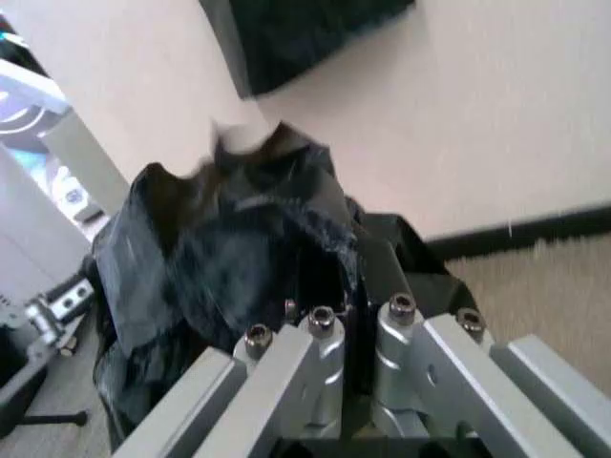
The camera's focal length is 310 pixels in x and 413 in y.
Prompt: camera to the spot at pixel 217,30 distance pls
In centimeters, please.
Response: 45.5 cm

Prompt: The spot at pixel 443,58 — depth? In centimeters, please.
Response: 43.5 cm

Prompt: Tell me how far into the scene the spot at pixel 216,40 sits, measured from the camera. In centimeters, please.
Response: 50.0 cm

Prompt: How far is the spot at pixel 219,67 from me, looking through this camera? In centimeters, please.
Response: 52.4 cm

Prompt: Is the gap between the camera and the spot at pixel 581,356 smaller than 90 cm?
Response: Yes

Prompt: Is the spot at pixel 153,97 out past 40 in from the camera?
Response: No

